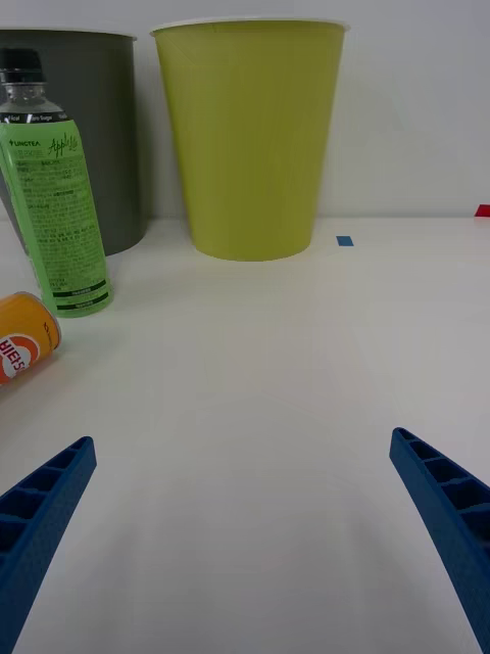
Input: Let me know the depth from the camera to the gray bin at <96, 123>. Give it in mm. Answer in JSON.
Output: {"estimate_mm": 421}
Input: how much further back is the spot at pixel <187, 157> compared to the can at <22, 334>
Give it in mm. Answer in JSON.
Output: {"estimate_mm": 162}
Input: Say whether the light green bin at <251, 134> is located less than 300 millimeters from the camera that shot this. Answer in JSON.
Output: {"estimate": false}
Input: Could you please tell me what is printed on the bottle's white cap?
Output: The cap is black, not white.
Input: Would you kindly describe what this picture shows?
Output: A blue gripper's fingers frame a white surface with a yellow-green bin, a dark gray bin, a green-labelled bottle and an orange can lying on its side.
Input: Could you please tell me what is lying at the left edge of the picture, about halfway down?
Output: An orange drink can
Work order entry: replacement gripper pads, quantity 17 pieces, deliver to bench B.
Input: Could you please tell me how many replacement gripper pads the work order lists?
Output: The work order lists 17 pieces.
